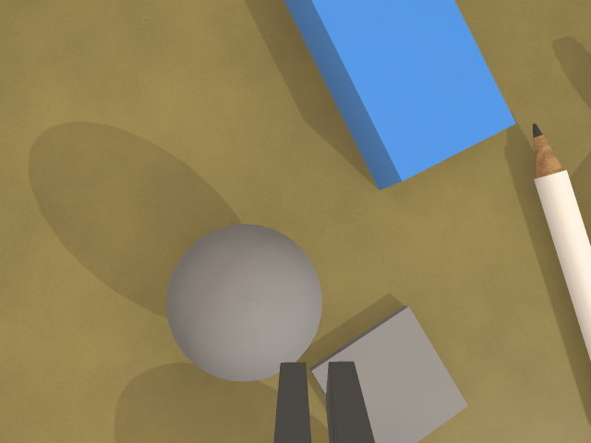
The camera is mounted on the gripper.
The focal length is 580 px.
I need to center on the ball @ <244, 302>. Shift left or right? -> left
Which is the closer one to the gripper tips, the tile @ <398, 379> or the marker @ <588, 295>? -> tile
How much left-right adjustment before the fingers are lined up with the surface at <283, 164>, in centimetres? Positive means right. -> -0.4
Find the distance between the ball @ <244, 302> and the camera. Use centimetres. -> 18.3
